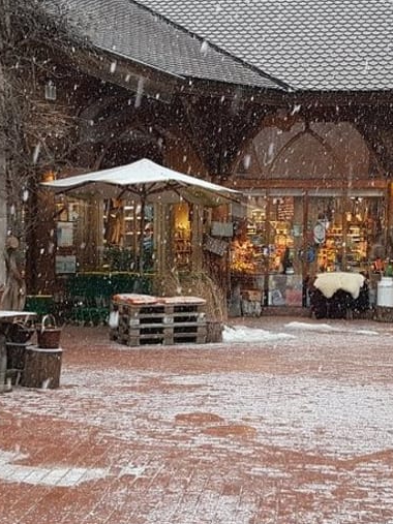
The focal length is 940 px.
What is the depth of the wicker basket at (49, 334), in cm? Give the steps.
Opposite edges: (49, 314), (49, 349)
Actual size ≈ 31.6 cm
Apparent size = 349 − 314 = 35 px
Depth = focal length × actual size ÷ apparent size = 940 × 31.6 ÷ 35 = 848.7 cm
